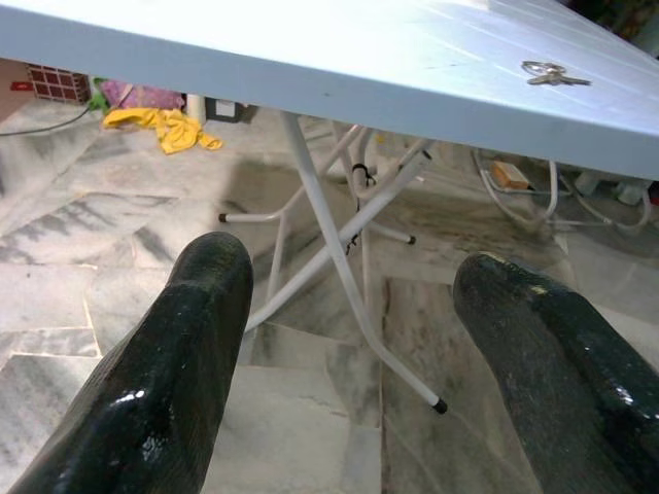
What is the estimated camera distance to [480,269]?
0.319ft

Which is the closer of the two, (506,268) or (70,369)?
(506,268)

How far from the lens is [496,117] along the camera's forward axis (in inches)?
13.07

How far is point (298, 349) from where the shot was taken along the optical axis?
0.967 metres

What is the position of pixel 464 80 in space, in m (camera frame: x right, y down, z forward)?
(0.109, -0.137, 0.347)

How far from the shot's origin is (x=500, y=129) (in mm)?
337

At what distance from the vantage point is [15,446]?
747 mm

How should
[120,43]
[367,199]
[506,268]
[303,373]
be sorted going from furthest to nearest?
[303,373] > [367,199] > [120,43] > [506,268]

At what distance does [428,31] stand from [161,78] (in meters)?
0.281

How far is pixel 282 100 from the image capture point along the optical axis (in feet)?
1.080

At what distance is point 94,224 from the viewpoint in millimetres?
1127

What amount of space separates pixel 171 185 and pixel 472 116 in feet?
3.762

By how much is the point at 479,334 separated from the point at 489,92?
0.975 ft

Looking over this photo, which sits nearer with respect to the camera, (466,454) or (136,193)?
(466,454)

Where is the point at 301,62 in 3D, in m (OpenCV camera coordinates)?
(-0.024, -0.137, 0.313)

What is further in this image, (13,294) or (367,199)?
(13,294)

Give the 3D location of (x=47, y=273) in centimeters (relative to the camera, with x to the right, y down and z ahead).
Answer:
(-68.2, 6.6, 99.5)

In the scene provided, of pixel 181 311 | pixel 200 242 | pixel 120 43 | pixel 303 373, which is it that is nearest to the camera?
pixel 181 311

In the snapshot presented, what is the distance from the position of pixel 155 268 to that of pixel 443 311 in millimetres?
756

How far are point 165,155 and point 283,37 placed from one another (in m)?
1.182

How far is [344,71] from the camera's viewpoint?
1.037 feet

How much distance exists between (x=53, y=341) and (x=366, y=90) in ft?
2.948

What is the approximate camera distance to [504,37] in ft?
1.589
